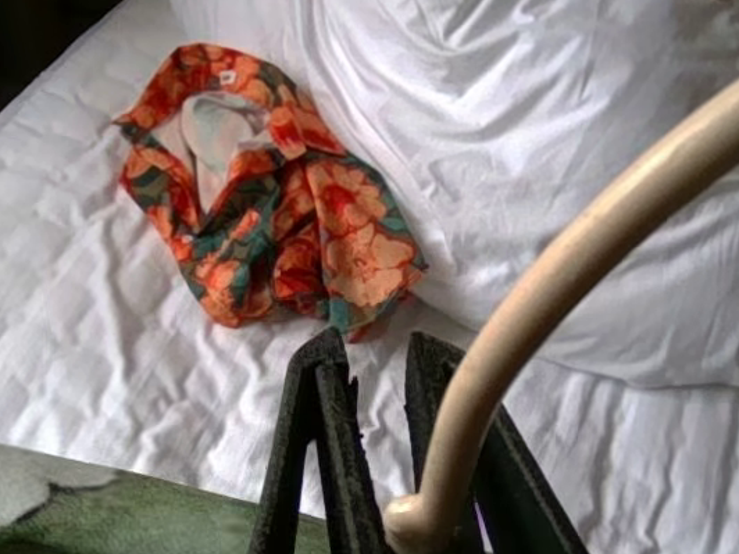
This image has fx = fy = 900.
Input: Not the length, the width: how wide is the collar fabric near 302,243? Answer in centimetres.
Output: 22.9
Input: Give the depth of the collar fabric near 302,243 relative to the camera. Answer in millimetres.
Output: 940
